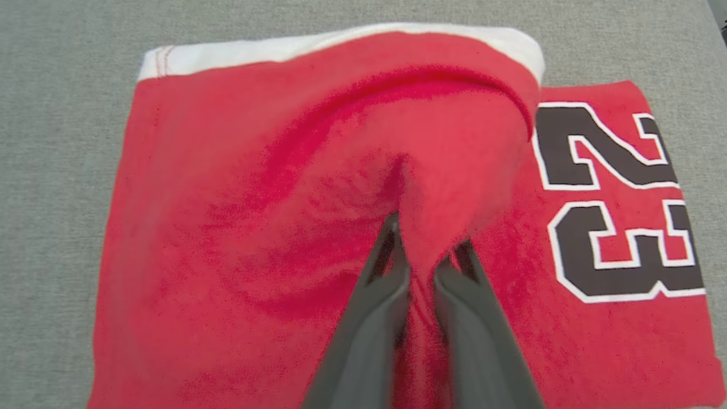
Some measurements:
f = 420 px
Q1. Does the camera see the point at [6, 263] from a shorter distance than the point at [621, 345]?
A: Yes
B: No
A1. B

Q2. Depth of the point at [50, 280] from the viewer?
A: 0.211 m
B: 0.113 m
A2. A

Q3. How far is the point at [50, 280] from the point at [621, 345]?
A: 0.135 m
B: 0.255 m
C: 0.071 m
A3. B

Q4. Camera distance of the point at [78, 335]?
A: 0.202 m
B: 0.130 m
A4. A

Q5. Could you estimate how far the point at [44, 395] is from the camera?
A: 0.196 m
B: 0.405 m
C: 0.137 m
D: 0.282 m
A5. A

Q6. How far is the point at [642, 330] from me, looking through this camera?
A: 0.155 m
B: 0.278 m
A6. A

